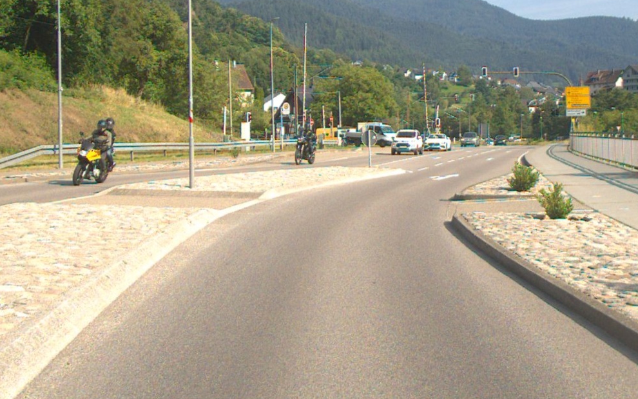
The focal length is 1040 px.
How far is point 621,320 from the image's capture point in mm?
7856

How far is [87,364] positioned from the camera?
260 inches

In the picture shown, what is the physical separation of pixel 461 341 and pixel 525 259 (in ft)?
14.8

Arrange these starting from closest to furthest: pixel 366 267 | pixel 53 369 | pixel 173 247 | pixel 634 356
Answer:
pixel 53 369, pixel 634 356, pixel 366 267, pixel 173 247

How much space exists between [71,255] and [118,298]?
2.27 metres

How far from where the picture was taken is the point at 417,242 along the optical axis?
608 inches

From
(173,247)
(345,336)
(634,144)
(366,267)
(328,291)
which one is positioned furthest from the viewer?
(634,144)

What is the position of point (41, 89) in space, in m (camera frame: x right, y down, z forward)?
(-18.63, -7.07, 70.17)

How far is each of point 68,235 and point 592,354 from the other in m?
8.39

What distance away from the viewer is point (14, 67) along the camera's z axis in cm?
7085

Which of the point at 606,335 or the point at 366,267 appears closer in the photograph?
the point at 606,335

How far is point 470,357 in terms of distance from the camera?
701cm

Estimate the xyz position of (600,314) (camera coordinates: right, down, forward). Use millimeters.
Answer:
(2260, 872, 8351)

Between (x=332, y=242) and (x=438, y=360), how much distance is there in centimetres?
871

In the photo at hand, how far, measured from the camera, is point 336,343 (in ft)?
24.4

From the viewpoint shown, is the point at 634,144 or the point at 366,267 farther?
the point at 634,144

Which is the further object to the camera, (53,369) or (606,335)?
(606,335)

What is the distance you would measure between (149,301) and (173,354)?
8.02 ft

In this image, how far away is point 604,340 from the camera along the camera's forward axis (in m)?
7.58

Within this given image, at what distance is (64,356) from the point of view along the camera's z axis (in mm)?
6882

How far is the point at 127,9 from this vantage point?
78597 mm

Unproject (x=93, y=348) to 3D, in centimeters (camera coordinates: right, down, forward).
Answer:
(-151, 95, 711)

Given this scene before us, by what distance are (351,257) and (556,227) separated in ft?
13.0
